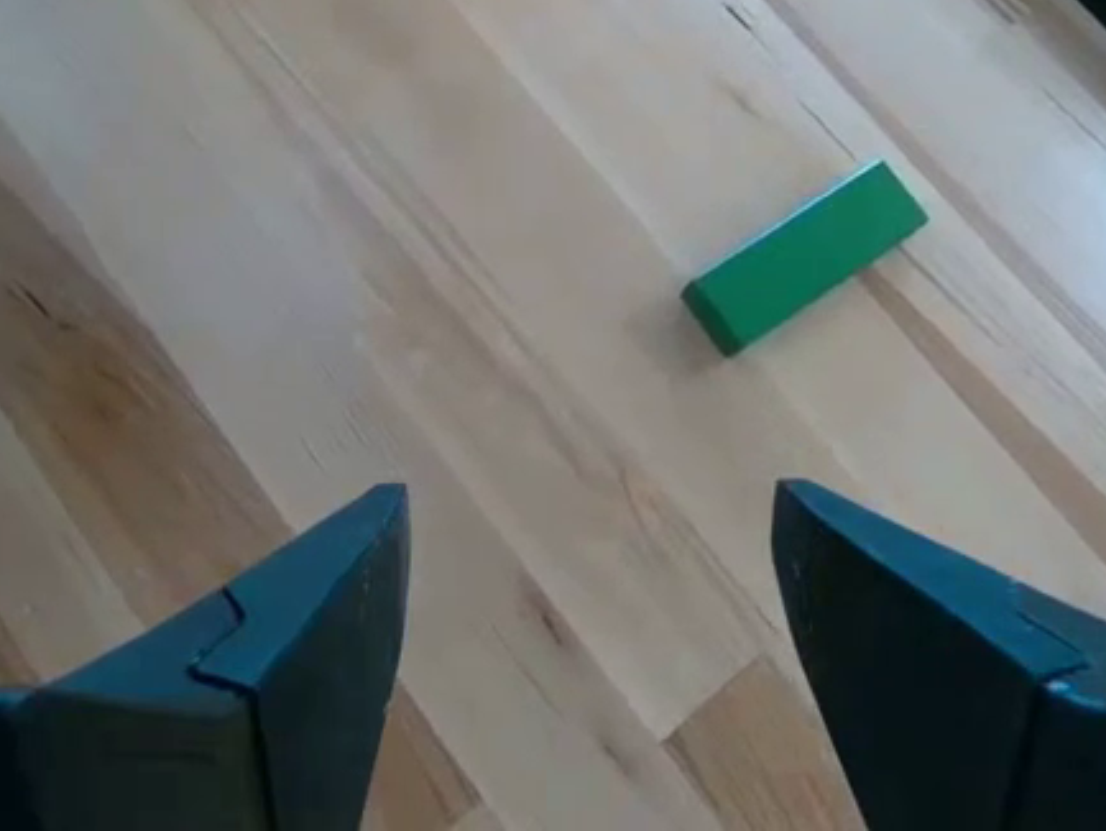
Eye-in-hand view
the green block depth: 24.3 centimetres
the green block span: 7.7 centimetres
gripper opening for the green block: 2.4 centimetres
